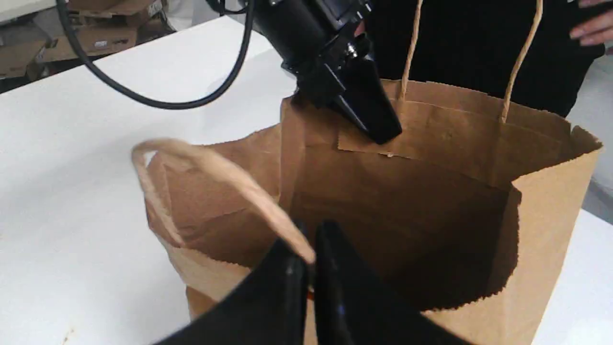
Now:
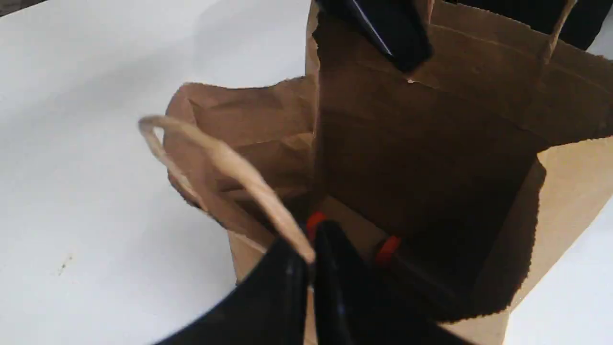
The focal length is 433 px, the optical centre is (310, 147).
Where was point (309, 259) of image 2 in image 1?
on the gripper
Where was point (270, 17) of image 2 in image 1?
[270, 83]
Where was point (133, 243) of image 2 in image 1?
[137, 311]
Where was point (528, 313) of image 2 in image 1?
out of view
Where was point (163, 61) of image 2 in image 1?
[168, 127]
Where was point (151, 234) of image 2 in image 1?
[154, 302]
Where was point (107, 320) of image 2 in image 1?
out of view
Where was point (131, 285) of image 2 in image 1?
out of view
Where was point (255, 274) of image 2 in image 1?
on the gripper
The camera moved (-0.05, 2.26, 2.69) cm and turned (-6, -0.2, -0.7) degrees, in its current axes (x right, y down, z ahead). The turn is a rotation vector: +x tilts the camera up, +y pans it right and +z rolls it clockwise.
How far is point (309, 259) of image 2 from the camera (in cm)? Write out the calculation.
Match in image 1: it moves with the camera, so can't triangulate
Depth by eye ~ 10.0 cm
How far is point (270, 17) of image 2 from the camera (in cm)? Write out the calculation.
Match in image 1: (270, 83)
Lens distortion: small
Without the rotation = (270, 83) rotated by (6, 0.2, 0.7) degrees = (272, 35)
Shift in y = 35 - 17 = 18 px
Pixels from centre = 35 - 147 = -112 px
Depth = (focal length * move down - pixels from centre * move ahead) / shift = (433 * 2.26 - (-112) * 2.69) / 18 = (978.58 - (-301.28)) / 18 = 1279.86 / 18 = 71.1 cm
